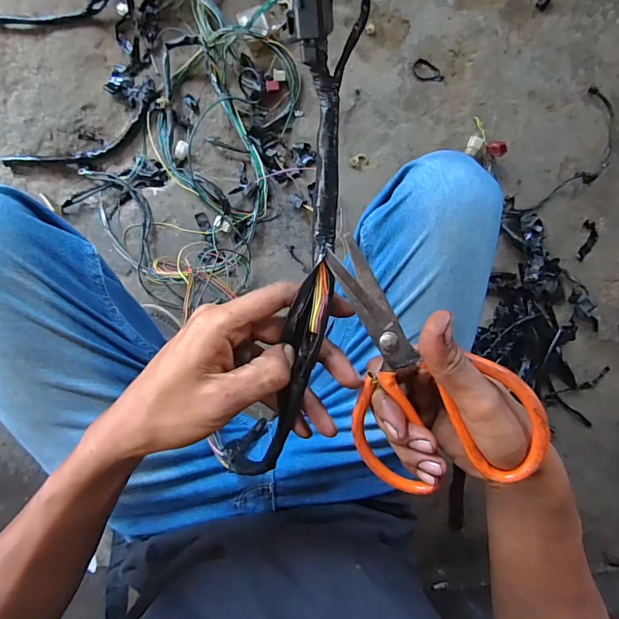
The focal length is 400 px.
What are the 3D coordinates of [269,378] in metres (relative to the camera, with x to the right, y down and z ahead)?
(-0.023, 0.040, 0.233)

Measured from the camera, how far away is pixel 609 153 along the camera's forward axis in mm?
722

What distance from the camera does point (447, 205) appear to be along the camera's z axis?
33.9 centimetres

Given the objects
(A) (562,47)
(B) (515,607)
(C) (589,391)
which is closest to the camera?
(B) (515,607)

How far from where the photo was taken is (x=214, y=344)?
23.6cm

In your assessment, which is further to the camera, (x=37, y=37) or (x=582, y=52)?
(x=582, y=52)

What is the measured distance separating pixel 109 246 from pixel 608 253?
35.58 inches

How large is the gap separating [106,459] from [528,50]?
2.889 ft

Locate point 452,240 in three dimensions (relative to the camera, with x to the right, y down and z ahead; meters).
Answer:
(0.125, -0.061, 0.345)

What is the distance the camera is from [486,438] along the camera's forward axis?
0.772 ft

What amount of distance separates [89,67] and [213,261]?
36.6cm

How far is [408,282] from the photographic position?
36.6 centimetres

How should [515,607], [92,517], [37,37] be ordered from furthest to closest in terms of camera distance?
[37,37], [515,607], [92,517]

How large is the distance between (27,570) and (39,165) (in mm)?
614

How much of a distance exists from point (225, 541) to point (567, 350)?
2.315 ft

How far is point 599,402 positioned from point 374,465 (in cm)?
72.5

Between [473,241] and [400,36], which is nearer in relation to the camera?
[473,241]

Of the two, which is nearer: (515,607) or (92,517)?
(92,517)

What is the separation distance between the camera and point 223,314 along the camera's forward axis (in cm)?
23.9

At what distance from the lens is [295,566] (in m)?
0.343

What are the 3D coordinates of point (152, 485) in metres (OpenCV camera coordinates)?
(-0.155, 0.174, 0.404)

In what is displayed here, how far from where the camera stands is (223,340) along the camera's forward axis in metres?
0.238

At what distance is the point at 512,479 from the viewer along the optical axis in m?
0.243
